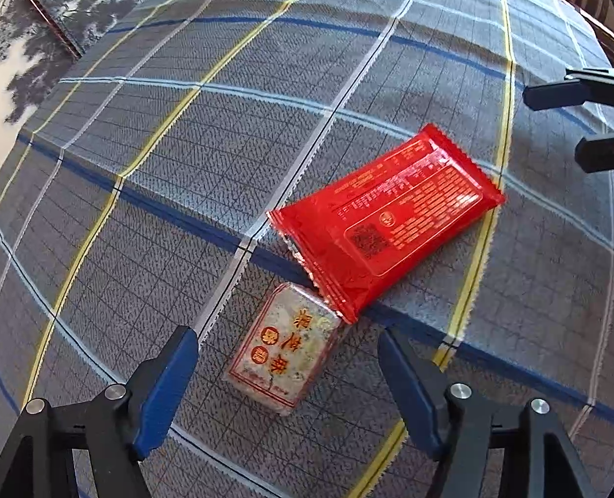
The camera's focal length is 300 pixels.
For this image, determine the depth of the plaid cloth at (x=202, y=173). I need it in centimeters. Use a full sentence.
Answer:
The estimated depth of the plaid cloth at (x=202, y=173) from the camera is 17.1 centimeters.
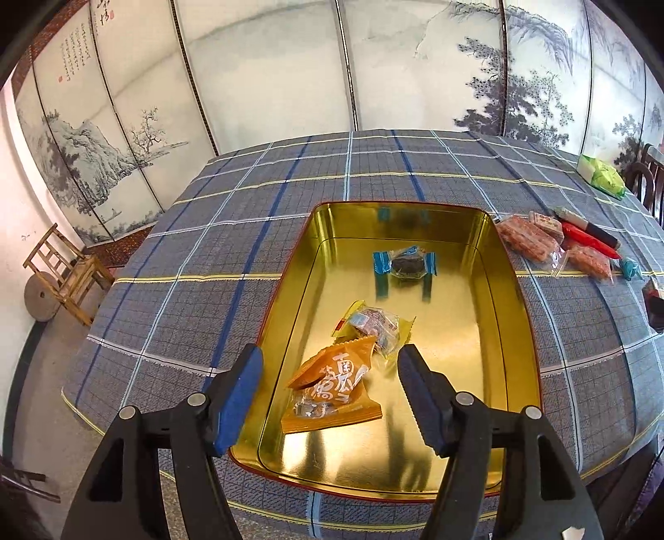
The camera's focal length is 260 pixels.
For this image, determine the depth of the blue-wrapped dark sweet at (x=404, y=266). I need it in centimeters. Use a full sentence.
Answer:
The estimated depth of the blue-wrapped dark sweet at (x=404, y=266) from the camera is 21.8 centimeters.
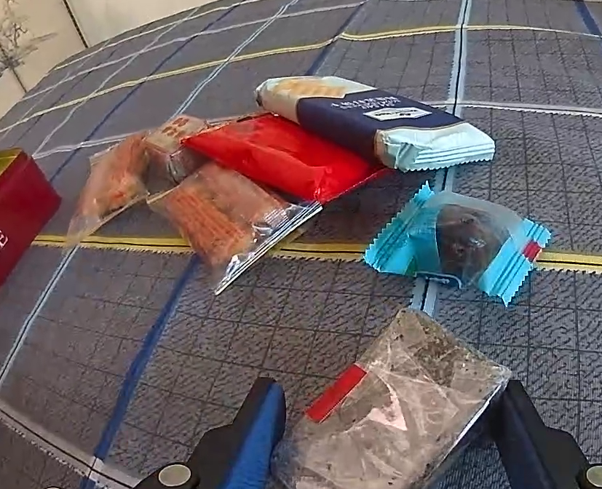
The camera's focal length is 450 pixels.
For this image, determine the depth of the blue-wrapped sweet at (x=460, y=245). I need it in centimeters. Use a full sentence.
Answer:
The estimated depth of the blue-wrapped sweet at (x=460, y=245) from the camera is 13.4 centimeters.
